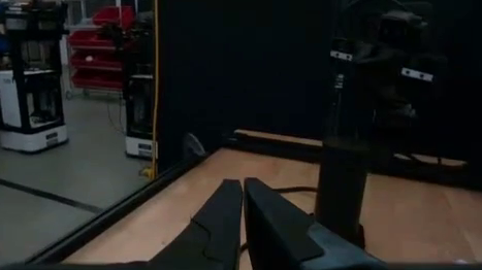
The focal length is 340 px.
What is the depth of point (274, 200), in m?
0.086
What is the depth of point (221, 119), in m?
1.492
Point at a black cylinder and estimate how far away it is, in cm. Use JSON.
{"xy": [343, 171], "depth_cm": 42.0}
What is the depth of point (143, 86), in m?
2.976
